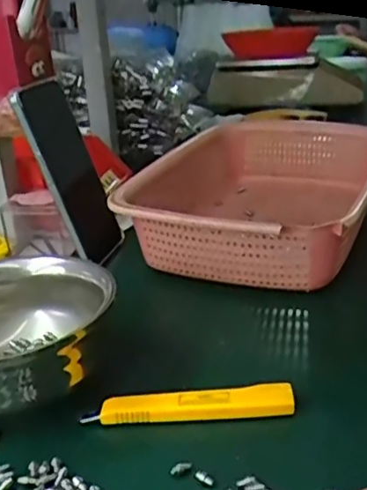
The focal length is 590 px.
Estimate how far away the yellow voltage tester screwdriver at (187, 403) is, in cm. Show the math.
Edge pixels: (82, 417), (295, 399)
Real size across the line of sight ≈ 12.7 cm
Size in the image = √((295 − 82)² + (417 − 399)²) = 214 px
Distance from the camera = focal length × real size / size in the image = 590 × 12.7 / 214 = 35.0 cm
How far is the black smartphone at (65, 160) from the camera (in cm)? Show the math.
Edge pixels: (30, 84), (109, 257)
Real size across the line of sight ≈ 17.2 cm
Size in the image = √((109 − 30)² + (257 − 84)²) = 190 px
Distance from the camera = focal length × real size / size in the image = 590 × 17.2 / 190 = 53.4 cm
